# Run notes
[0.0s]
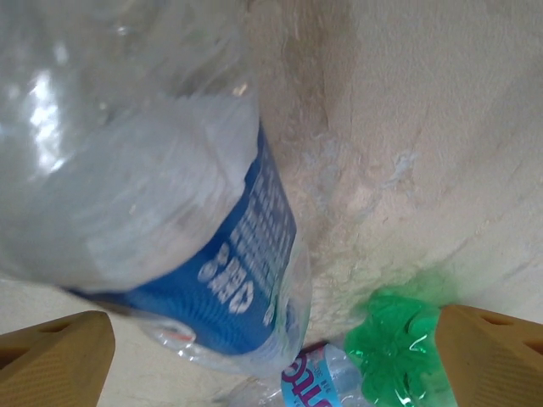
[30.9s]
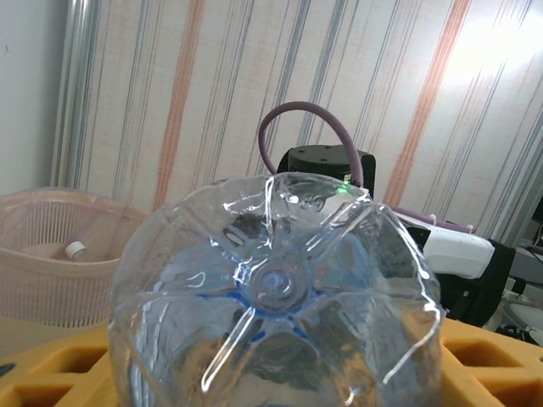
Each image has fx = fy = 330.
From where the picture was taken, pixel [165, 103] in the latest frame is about 76.0 cm away.
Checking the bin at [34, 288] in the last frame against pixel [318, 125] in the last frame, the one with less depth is the bin at [34, 288] in the last frame.
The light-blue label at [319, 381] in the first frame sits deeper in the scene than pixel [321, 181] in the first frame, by 8.8 cm.
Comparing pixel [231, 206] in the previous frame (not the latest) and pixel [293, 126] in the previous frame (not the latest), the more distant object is pixel [293, 126] in the previous frame (not the latest).
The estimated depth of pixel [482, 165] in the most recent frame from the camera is 70.0 cm.
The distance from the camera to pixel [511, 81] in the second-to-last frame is 10.7 cm.
